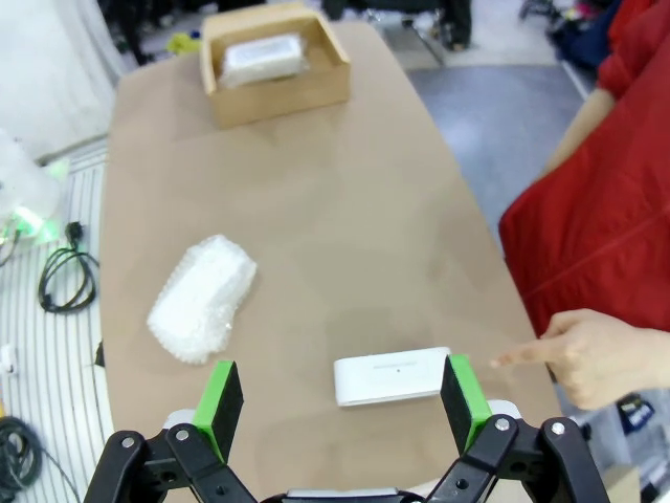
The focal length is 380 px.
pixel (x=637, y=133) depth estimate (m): 0.36
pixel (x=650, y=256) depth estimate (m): 0.36
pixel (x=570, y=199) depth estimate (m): 0.50
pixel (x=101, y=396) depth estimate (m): 0.56
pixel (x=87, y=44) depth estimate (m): 1.36
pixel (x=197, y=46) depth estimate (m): 1.66
